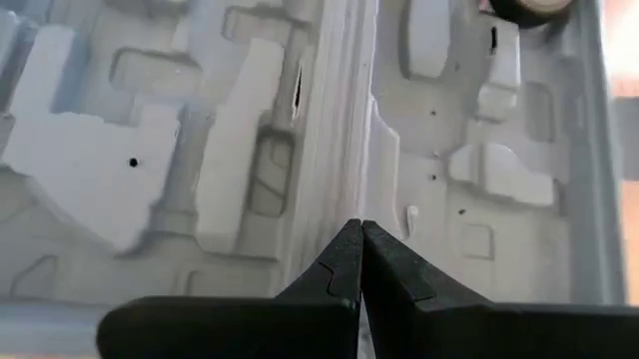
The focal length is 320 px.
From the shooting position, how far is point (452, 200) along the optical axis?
148 millimetres

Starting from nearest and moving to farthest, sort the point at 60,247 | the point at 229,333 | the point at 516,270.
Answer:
the point at 229,333 → the point at 60,247 → the point at 516,270

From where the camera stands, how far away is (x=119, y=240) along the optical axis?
0.366 feet

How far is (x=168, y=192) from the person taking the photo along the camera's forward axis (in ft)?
0.39

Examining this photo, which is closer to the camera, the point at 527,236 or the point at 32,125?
the point at 32,125

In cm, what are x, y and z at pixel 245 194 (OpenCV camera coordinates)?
(-3.0, 0.5, 12.5)

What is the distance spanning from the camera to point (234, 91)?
0.13m

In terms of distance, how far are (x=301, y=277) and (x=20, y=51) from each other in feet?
0.46

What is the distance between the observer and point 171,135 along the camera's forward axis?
12.3cm

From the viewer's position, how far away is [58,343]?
4.07 inches

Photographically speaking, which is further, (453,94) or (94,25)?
(453,94)

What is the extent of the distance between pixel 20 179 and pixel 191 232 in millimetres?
60

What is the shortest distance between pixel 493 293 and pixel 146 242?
0.477 ft

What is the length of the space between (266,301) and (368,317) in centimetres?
6.2

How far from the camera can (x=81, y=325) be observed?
10.6 centimetres

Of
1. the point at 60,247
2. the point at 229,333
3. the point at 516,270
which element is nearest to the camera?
the point at 229,333

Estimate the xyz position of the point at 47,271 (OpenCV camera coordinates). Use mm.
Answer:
(-92, 30, 107)

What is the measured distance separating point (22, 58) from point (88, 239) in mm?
74

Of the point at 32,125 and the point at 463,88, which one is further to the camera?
the point at 463,88

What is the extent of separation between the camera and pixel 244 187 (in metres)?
0.12

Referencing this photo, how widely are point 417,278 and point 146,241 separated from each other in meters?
0.10

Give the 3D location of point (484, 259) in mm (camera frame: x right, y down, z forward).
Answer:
(73, 35, 145)

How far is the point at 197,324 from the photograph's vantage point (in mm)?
35
